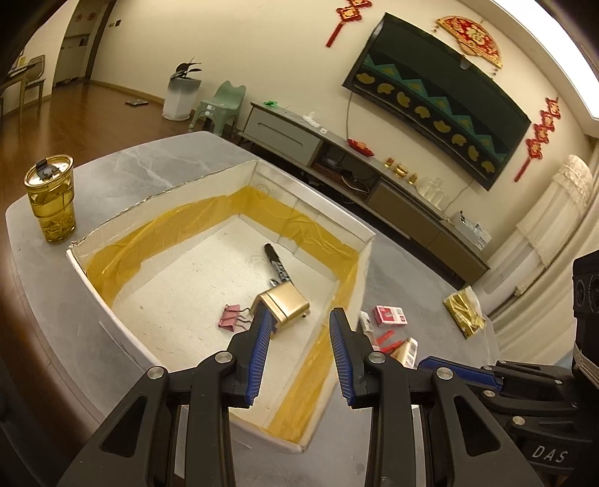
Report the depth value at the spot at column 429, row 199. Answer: 1.51 metres
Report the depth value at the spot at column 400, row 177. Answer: 1.59 metres
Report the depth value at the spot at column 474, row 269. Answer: 1.41 metres
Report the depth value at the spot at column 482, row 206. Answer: 1.46 metres
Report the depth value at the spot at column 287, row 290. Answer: 0.28 metres
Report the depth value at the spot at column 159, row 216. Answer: 0.21 metres
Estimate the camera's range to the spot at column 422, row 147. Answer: 1.45 metres
